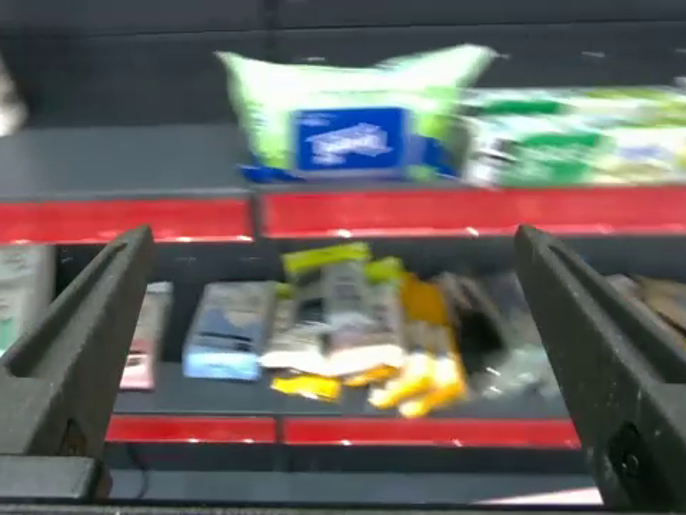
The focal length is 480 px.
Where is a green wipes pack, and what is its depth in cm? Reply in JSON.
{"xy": [339, 122], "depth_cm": 37.2}
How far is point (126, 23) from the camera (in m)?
0.616
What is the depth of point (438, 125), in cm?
37.8
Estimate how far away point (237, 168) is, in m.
0.455
